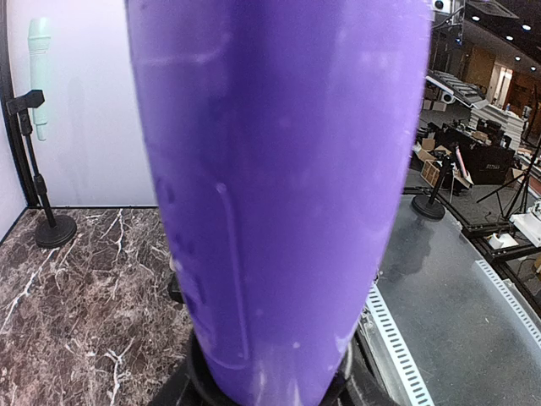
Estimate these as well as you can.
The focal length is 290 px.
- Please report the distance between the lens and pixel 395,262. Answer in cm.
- Estimated at 58 cm.
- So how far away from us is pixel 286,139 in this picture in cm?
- 4 cm from the camera.
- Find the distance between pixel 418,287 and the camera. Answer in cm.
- About 52 cm from the camera.
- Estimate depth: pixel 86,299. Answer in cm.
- Its depth is about 43 cm.
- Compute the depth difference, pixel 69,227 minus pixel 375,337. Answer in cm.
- It's 14 cm farther away.
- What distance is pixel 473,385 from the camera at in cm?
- It's roughly 33 cm from the lens.
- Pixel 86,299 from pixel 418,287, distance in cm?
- About 64 cm apart.
